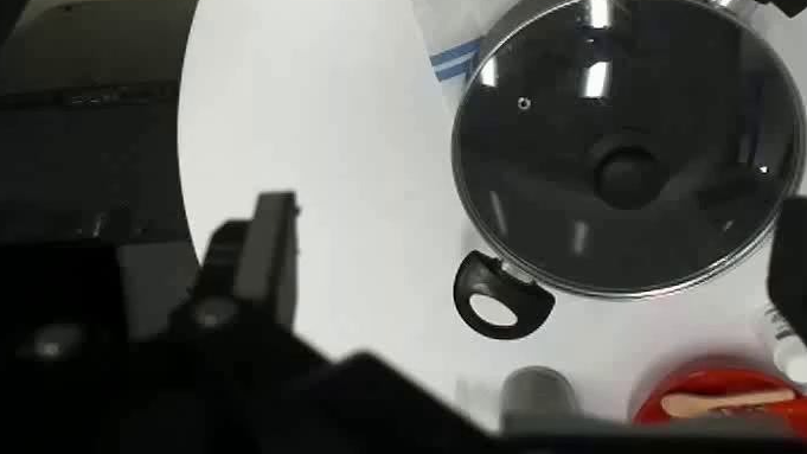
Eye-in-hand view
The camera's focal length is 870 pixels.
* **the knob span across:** 4.4 cm
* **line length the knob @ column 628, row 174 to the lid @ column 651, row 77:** 7.6 cm
